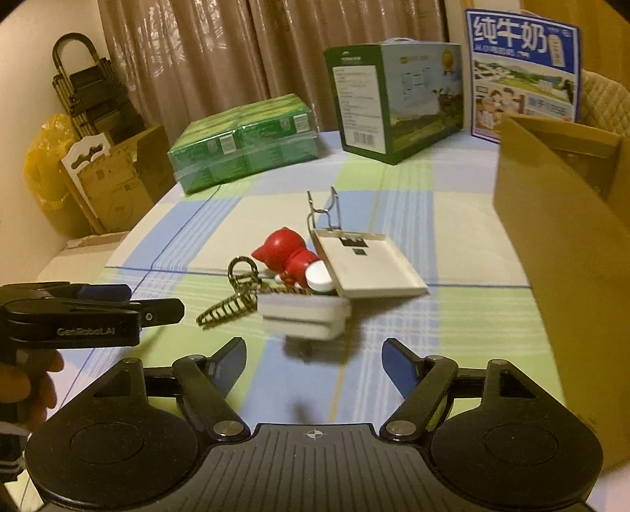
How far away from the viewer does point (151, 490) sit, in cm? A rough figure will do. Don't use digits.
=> four centimetres
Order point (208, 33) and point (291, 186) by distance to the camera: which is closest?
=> point (291, 186)
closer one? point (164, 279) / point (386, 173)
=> point (164, 279)
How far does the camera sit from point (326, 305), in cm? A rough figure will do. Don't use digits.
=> twenty centimetres
